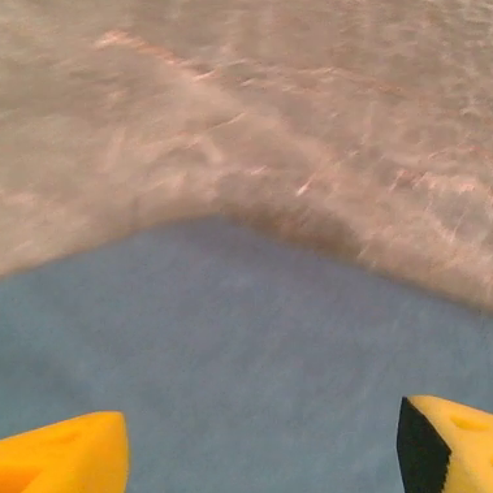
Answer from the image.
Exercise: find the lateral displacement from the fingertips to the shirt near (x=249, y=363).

0.004 m to the left

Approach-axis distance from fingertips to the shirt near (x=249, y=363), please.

around 0.056 m

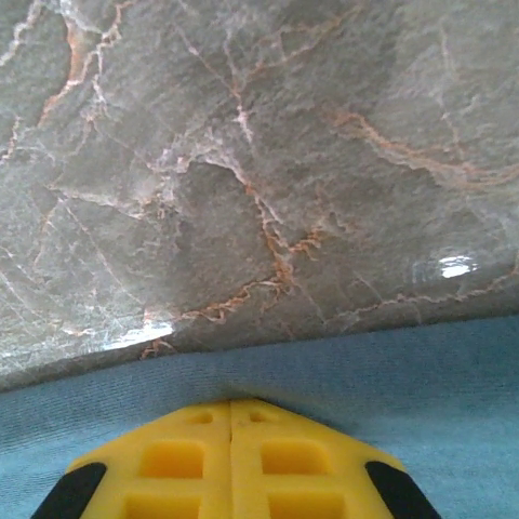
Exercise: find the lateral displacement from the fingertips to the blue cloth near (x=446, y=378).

0.036 m to the right

